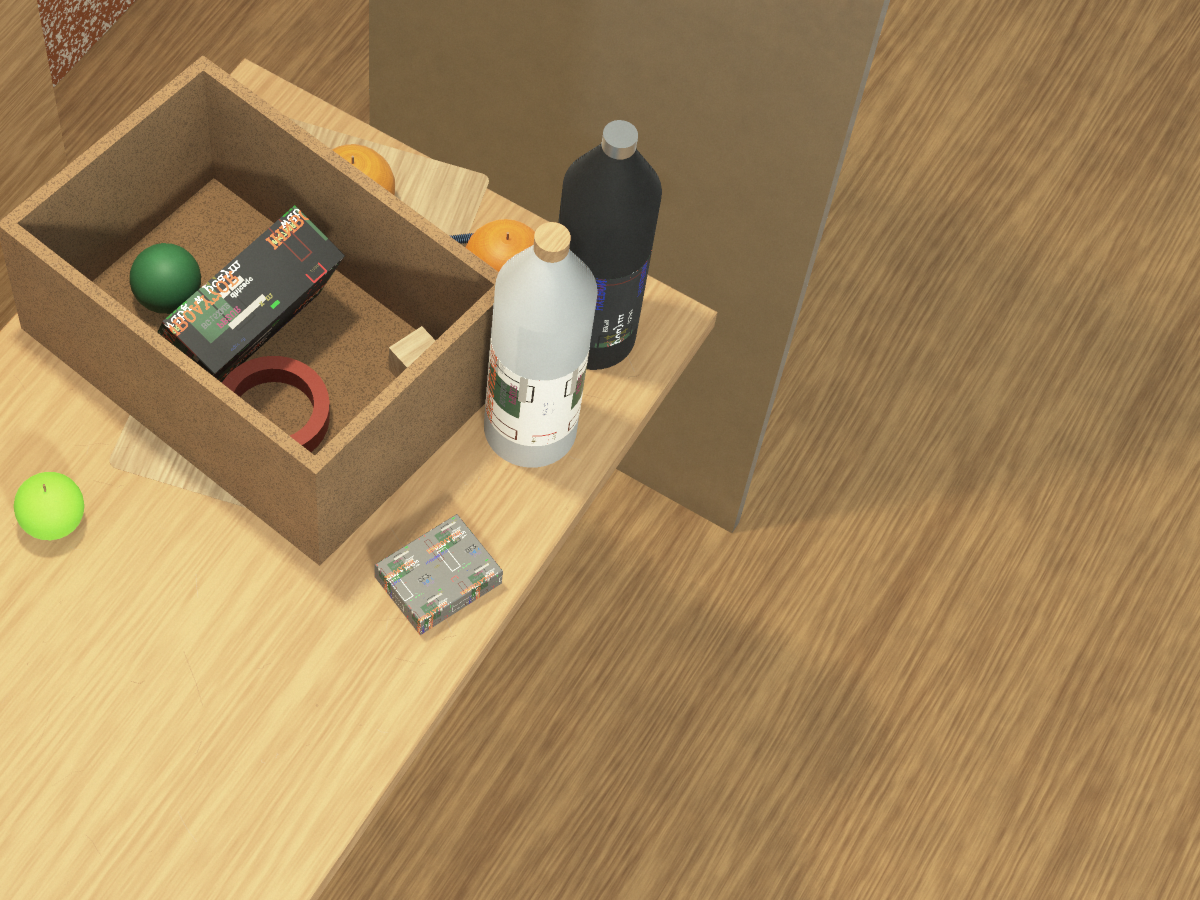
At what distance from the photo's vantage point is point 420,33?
2637 millimetres

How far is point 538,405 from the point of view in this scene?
81.94 inches

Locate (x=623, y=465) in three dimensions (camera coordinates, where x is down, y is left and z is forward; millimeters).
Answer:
(21, -32, 3145)

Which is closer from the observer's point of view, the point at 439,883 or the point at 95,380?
the point at 95,380

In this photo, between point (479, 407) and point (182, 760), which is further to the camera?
point (479, 407)

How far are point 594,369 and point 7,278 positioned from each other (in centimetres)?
92.2

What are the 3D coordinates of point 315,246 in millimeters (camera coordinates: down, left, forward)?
(-188, 262, 2152)

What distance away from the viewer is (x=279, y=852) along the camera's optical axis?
1.97 meters

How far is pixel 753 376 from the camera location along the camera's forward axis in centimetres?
280.8

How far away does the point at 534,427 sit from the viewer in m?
2.12

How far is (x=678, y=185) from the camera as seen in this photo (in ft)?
8.51

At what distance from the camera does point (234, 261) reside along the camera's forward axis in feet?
6.96

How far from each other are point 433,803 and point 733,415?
2.000ft

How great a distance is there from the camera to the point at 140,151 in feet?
7.09

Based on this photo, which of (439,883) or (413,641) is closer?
(413,641)

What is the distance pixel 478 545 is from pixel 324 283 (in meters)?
0.31

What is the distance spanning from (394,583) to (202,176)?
487mm

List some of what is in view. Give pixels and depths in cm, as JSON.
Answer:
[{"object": "bottle", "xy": [613, 235], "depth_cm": 204.5}]
